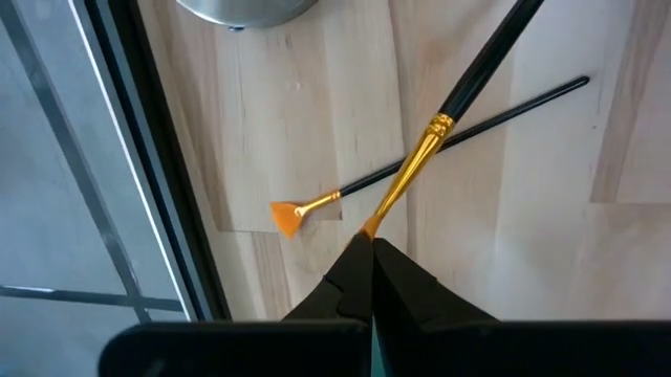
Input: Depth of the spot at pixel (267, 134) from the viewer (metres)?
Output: 0.194 m
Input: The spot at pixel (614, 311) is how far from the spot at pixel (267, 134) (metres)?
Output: 0.229 m
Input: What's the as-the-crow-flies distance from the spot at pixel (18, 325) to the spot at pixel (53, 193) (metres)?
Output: 1.085 m
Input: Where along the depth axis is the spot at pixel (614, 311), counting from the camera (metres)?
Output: 0.199 m
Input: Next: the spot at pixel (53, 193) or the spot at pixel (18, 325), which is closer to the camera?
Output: The spot at pixel (53, 193)
